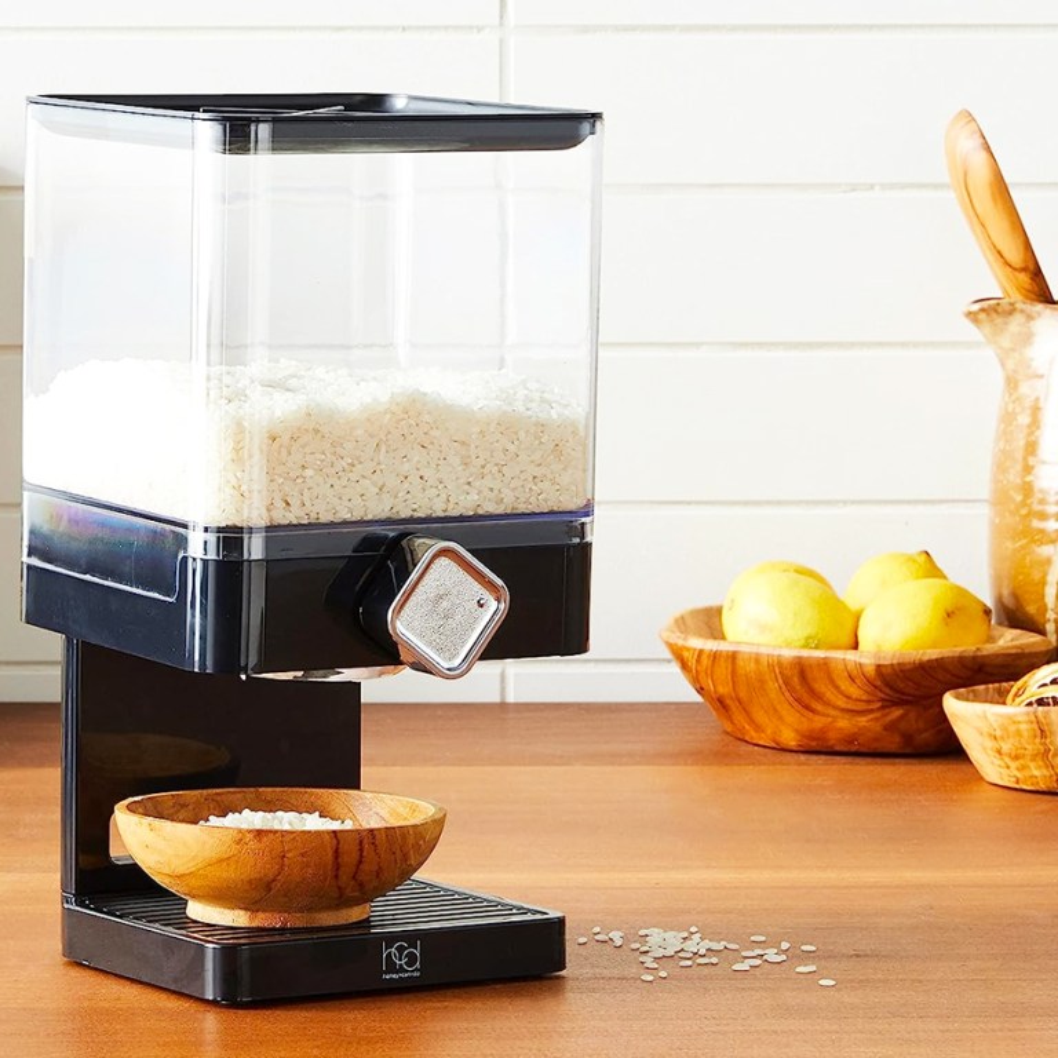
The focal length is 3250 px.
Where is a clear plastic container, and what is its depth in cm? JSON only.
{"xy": [312, 307], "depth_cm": 130.0}
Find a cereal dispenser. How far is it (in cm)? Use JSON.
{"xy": [298, 475], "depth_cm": 127.1}
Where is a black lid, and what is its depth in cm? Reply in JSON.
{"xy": [356, 123], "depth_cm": 127.8}
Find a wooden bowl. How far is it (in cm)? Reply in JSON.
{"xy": [839, 686], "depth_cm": 178.8}
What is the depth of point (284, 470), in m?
1.269
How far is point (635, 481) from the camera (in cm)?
201.3
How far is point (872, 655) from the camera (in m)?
1.772
